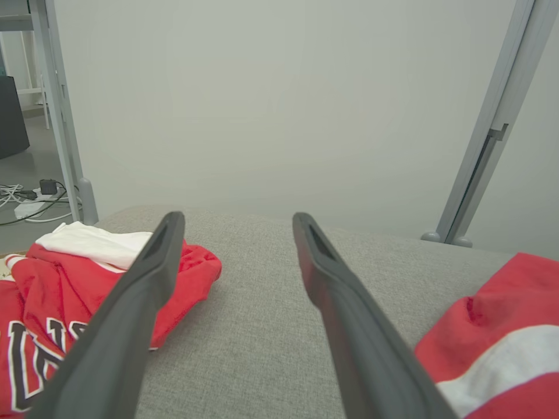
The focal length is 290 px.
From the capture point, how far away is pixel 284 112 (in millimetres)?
636

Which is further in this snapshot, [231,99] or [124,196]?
[124,196]

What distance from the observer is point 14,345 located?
0.158 metres

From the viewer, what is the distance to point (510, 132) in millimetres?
594

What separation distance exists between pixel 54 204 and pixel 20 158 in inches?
31.70

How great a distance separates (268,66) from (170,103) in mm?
254

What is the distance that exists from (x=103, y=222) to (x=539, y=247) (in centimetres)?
90.1

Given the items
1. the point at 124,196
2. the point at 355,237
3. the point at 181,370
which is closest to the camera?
the point at 181,370

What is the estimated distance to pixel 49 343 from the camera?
0.173 metres

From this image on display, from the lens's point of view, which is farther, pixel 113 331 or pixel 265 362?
pixel 265 362

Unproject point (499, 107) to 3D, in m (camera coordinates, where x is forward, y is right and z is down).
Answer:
(0.582, 0.427, -0.199)

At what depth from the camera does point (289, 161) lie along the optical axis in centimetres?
68.4

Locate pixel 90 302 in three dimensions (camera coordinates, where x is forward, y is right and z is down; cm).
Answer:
(20.0, -14.2, 7.1)

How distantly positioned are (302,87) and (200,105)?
0.242 meters

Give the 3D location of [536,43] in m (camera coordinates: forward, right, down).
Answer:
(0.526, 0.461, -0.299)

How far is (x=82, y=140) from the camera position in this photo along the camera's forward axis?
29.19 inches

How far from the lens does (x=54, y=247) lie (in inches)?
9.59

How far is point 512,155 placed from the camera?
0.611 m

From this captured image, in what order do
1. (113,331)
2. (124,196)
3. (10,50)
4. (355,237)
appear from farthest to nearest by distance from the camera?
(10,50) > (124,196) > (355,237) > (113,331)

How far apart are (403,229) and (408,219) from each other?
29mm

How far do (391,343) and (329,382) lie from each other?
0.177m

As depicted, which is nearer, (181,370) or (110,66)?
(181,370)

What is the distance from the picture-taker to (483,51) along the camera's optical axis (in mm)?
541
